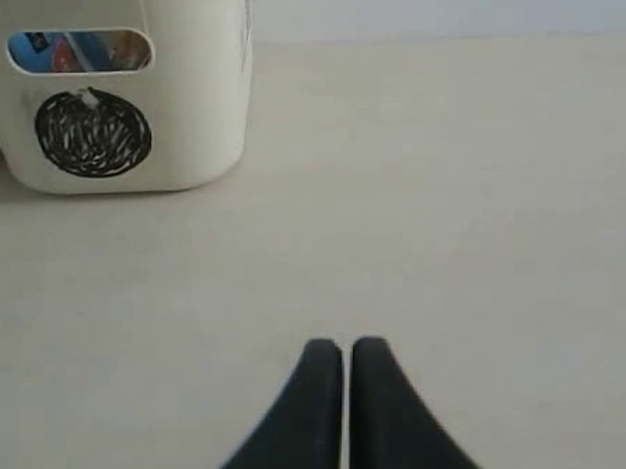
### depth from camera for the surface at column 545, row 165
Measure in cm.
48.9 cm.

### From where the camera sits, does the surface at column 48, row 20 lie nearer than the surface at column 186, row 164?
Yes.

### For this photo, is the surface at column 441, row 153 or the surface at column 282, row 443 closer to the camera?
The surface at column 282, row 443.

